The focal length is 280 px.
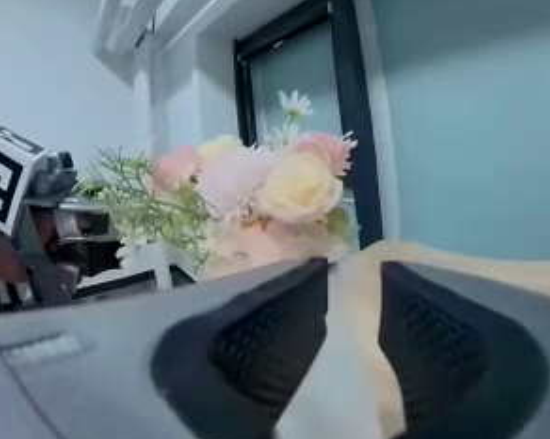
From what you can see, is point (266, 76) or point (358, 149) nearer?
point (358, 149)

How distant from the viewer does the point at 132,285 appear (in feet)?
8.426

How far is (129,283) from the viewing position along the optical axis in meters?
2.553

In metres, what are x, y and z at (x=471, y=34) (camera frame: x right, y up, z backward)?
(0.661, 0.595, -0.667)

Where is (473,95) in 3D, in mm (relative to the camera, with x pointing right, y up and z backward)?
(670, 388, -743)

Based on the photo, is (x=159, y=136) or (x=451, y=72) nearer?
(x=451, y=72)

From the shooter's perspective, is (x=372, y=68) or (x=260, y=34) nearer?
(x=372, y=68)

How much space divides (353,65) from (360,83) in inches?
3.40

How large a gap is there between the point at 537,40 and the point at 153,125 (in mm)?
2421

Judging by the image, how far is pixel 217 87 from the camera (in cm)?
169.1

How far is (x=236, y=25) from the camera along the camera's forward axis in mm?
1417

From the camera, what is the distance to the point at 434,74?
829 millimetres

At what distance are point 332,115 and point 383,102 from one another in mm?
291

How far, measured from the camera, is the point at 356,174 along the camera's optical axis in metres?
1.137

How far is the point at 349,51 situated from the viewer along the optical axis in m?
0.984

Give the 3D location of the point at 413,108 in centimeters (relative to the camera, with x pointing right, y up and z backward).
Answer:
(52.8, 40.8, -94.4)

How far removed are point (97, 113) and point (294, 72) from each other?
1.825 metres

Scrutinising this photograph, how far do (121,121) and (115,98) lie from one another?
0.664 feet

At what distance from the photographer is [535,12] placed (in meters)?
0.473

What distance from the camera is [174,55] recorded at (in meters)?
1.892

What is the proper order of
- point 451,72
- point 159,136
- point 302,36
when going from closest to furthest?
point 451,72 < point 302,36 < point 159,136

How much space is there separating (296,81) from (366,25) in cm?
51.9

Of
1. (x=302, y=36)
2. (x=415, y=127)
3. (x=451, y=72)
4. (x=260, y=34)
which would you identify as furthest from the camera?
(x=260, y=34)
